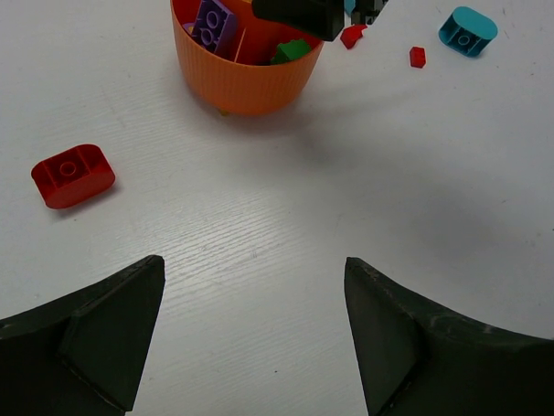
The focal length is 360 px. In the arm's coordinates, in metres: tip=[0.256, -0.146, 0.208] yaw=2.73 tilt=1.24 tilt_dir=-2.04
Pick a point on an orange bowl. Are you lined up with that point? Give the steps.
Orange bowl: at (239, 87)
Spot straight below the gripper: (224, 313)
Gap right in the picture ~ -0.001 m
Gap up in the picture ~ 0.194 m
Picture right, in the arm's axes = (cos(yaw), sin(yaw)) = (cos(2.73), sin(2.73)) = (-0.916, 0.400)
Picture up, in the arm's axes = (-sin(yaw), cos(yaw)) = (-0.400, -0.916)
Move = gap right * picture right + gap up * picture up = -0.001 * (-0.916, 0.400) + 0.194 * (-0.400, -0.916) = (-0.077, -0.178) m
Goal = tip + move = (0.256, -0.146) + (-0.077, -0.178) = (0.179, -0.324) m
Distance to move = sqrt((-0.077)**2 + (-0.178)**2) = 0.194 m
Lined up (within 0.02 m)? 0.194 >= 0.02, so no
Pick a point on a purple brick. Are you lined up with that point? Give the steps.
Purple brick: at (216, 23)
Spot straight below the gripper: (224, 313)
Gap right in the picture ~ -0.025 m
Gap up in the picture ~ 0.236 m
Picture right, in the arm's axes = (cos(yaw), sin(yaw)) = (cos(2.73), sin(2.73)) = (-0.916, 0.400)
Picture up, in the arm's axes = (-sin(yaw), cos(yaw)) = (-0.400, -0.916)
Move = gap right * picture right + gap up * picture up = -0.025 * (-0.916, 0.400) + 0.236 * (-0.400, -0.916) = (-0.071, -0.226) m
Goal = tip + move = (0.256, -0.146) + (-0.071, -0.226) = (0.185, -0.372) m
Distance to move = sqrt((-0.071)**2 + (-0.226)**2) = 0.237 m
Lined up (within 0.02 m)? 0.237 >= 0.02, so no
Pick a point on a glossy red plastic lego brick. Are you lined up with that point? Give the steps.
Glossy red plastic lego brick: at (76, 174)
Spot straight below the gripper: (224, 313)
Gap right in the picture ~ -0.138 m
Gap up in the picture ~ 0.110 m
Picture right, in the arm's axes = (cos(yaw), sin(yaw)) = (cos(2.73), sin(2.73)) = (-0.916, 0.400)
Picture up, in the arm's axes = (-sin(yaw), cos(yaw)) = (-0.400, -0.916)
Move = gap right * picture right + gap up * picture up = -0.138 * (-0.916, 0.400) + 0.110 * (-0.400, -0.916) = (0.082, -0.156) m
Goal = tip + move = (0.256, -0.146) + (0.082, -0.156) = (0.338, -0.302) m
Distance to move = sqrt(0.082**2 + (-0.156)**2) = 0.176 m
Lined up (within 0.02 m)? 0.176 >= 0.02, so no
